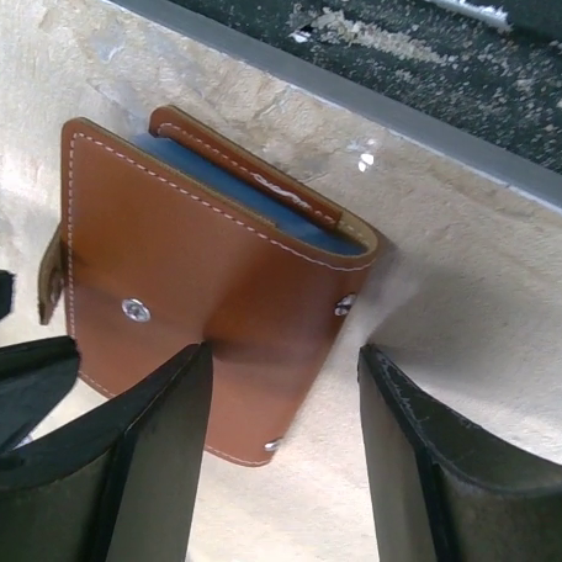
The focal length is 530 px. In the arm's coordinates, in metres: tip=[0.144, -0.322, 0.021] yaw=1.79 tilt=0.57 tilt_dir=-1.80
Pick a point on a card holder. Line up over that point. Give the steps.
Card holder: pixel (205, 253)
Where the gripper would land: (284, 357)
Gap right in the image ≈ -0.017 m
Gap up in the image ≈ 0.034 m
Image right, in the arm's axes = (cos(yaw), sin(yaw)) = (cos(1.79), sin(1.79)) = (-0.217, 0.976)
Image up, in the arm's axes = (-sin(yaw), cos(yaw)) = (-0.976, -0.217)
Move = gap right × image right + gap up × image up = -0.017 × (-0.217, 0.976) + 0.034 × (-0.976, -0.217) = (-0.029, -0.024) m
Goal = tip + move = (0.144, -0.322) + (-0.029, -0.024) = (0.115, -0.346) m
Length of the move = √((-0.029)² + (-0.024)²) = 0.038 m
Lined up to begin with (within 0.02 m)? 0.038 ≥ 0.02, so no
